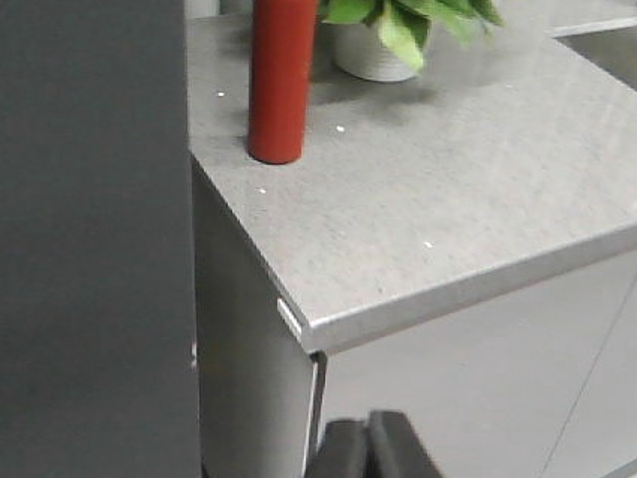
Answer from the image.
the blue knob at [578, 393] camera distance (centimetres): not in frame
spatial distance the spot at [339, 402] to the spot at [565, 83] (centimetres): 65
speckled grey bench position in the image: [513, 204]
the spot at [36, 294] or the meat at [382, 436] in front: not in this picture
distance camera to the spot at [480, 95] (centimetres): 107
